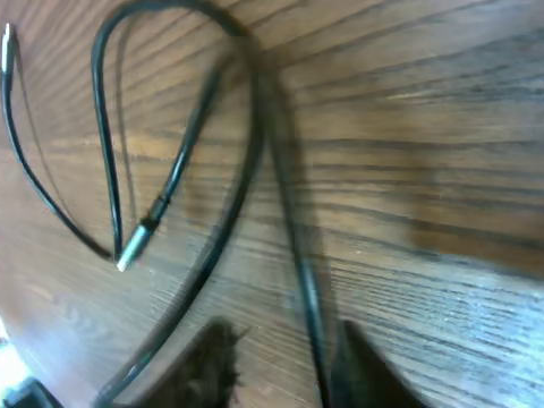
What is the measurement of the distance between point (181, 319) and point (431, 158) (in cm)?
18.0

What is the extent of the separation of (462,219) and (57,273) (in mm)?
385

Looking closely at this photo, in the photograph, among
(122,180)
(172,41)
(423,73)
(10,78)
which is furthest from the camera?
(10,78)

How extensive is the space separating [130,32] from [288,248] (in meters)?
0.12

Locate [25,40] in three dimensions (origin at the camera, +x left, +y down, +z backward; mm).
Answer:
(158, -105, -241)

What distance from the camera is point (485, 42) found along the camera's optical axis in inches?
3.12

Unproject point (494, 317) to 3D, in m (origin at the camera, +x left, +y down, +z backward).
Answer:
(-0.062, 0.031, -0.098)

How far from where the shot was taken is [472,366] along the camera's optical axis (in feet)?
0.35

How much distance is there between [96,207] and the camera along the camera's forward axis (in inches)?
9.95

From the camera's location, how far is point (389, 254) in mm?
114

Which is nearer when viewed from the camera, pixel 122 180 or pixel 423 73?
pixel 423 73

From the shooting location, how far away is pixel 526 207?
84 millimetres

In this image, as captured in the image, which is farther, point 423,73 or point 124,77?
point 124,77

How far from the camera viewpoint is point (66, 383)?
522 millimetres

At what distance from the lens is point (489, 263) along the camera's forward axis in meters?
0.09

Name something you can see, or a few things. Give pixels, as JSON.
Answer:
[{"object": "strand", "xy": [294, 227]}]

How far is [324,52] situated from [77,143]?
0.632 ft

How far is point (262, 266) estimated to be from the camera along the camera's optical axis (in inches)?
6.19
